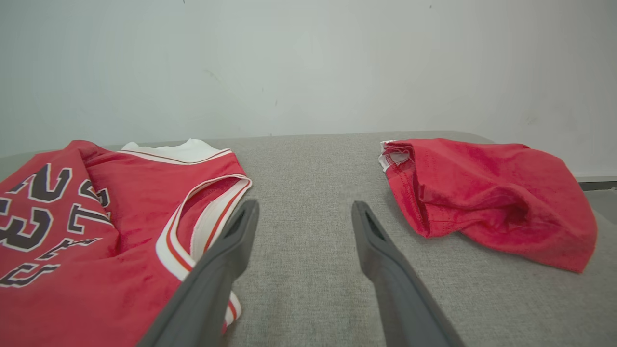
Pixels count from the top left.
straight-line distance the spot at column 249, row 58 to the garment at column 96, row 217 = 0.527 m
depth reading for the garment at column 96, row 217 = 0.209 m
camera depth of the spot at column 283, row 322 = 0.155 m
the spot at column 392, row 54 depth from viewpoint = 0.600 m
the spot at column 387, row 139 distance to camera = 0.385 m
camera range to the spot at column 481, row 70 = 0.617 m
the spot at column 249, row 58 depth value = 0.606 m
